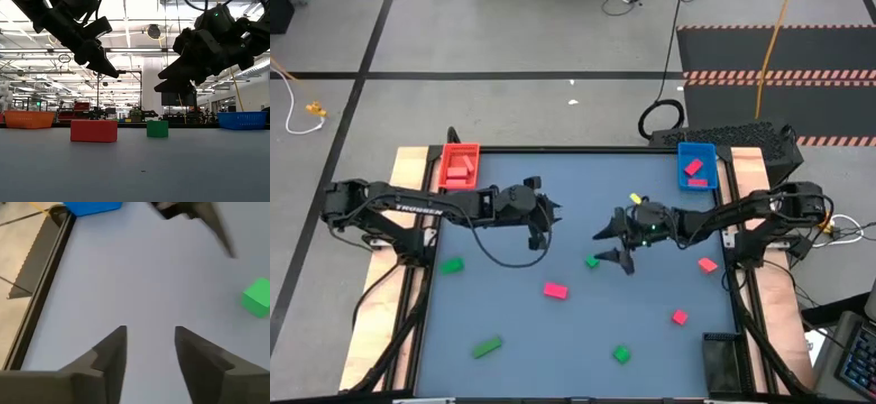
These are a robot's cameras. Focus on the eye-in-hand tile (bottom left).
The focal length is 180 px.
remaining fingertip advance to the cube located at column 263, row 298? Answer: 9.8 centimetres along the approach axis.
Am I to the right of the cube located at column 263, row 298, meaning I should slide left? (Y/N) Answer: N
